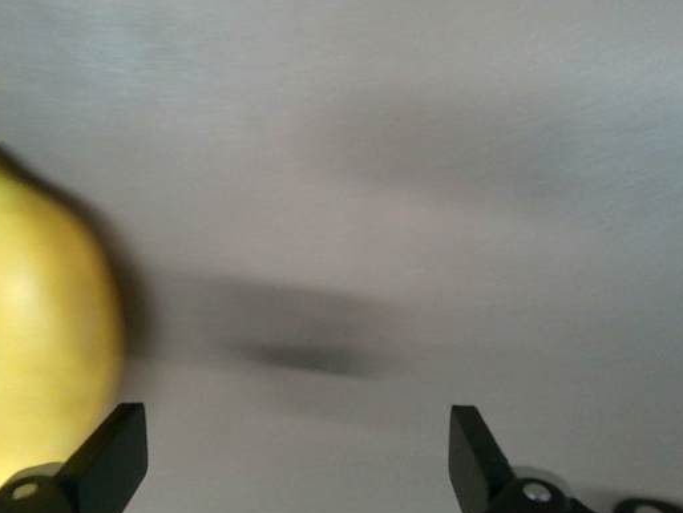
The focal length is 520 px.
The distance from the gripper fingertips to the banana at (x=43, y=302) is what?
9.0 cm

